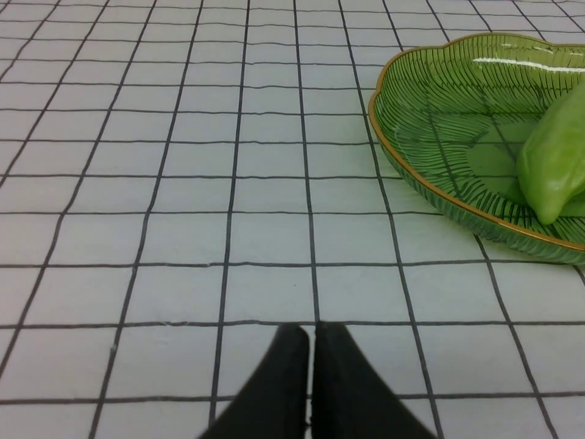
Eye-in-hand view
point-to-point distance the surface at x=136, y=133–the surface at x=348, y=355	330 millimetres.
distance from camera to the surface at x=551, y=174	313 millimetres.
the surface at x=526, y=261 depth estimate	314 millimetres.
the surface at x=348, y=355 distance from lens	99 millimetres.
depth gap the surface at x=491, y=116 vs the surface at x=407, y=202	74 millimetres.
